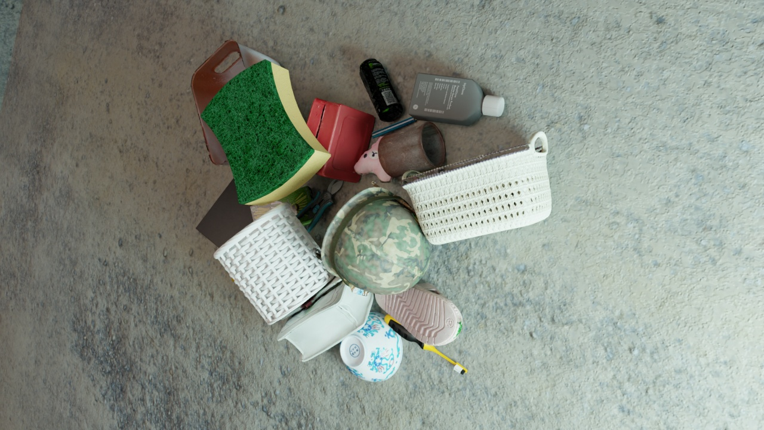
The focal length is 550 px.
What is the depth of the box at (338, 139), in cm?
115.8
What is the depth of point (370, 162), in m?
1.11
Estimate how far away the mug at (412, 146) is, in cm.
107.5
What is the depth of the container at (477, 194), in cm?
94.0
